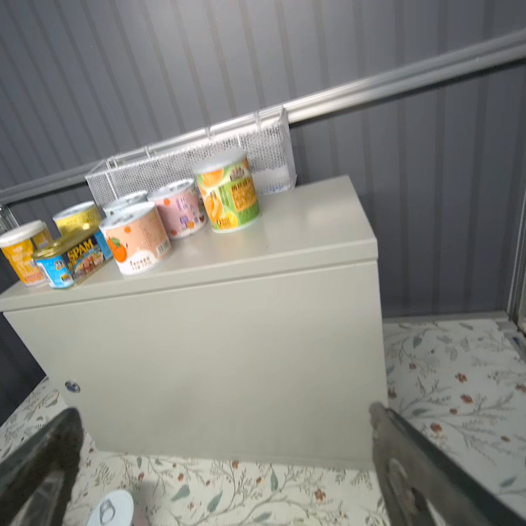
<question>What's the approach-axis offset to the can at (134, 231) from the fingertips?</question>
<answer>Approx. 26.5 centimetres.</answer>
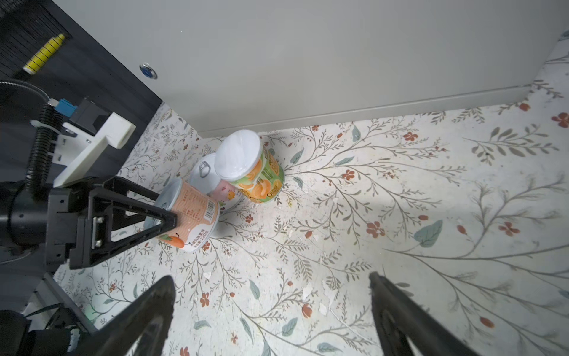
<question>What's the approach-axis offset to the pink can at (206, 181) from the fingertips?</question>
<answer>Approx. 21.7 centimetres.</answer>
